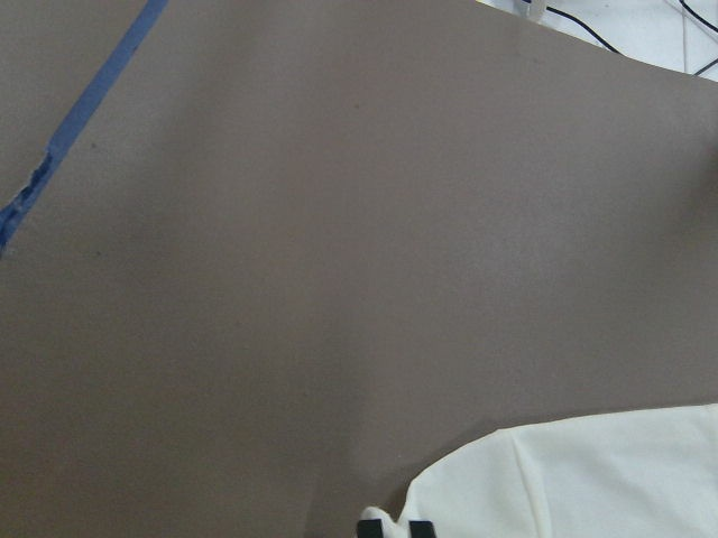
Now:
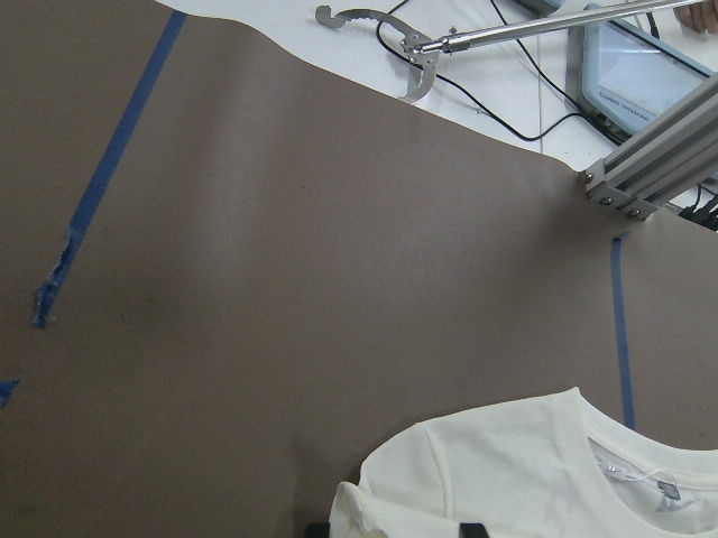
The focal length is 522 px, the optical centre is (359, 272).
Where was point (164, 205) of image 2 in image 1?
[172, 121]
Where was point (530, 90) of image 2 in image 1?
[671, 27]
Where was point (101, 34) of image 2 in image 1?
out of view
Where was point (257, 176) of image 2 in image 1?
[296, 91]
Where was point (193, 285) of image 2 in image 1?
[197, 219]
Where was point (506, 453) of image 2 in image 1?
[640, 487]
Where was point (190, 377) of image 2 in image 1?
[177, 337]
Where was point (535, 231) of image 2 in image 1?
[687, 176]
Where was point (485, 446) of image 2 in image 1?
[606, 474]
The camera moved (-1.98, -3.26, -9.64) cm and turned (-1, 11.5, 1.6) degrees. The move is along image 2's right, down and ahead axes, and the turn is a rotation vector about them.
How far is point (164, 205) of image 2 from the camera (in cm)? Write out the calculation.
Match in image 1: (172, 121)
Lens distortion: small
Without the rotation = (172, 121) rotated by (1, -11.5, -1.6) degrees = (36, 103)
Parallax in x = 36 − 164 = -128 px
Pixels from centre = 36 − 359 = -323 px
Depth = (focal length × move right − pixels from centre × move ahead) ÷ parallax = (522 × (-1.98) − (-323) × (-9.64)) ÷ (-128) = (-1033.56 − 3113.72) ÷ (-128) = -4147.28 ÷ (-128) = 32.4 cm
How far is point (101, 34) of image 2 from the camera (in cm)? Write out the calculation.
Match in image 1: out of view, so can't triangulate
Depth ≈ 35.7 cm
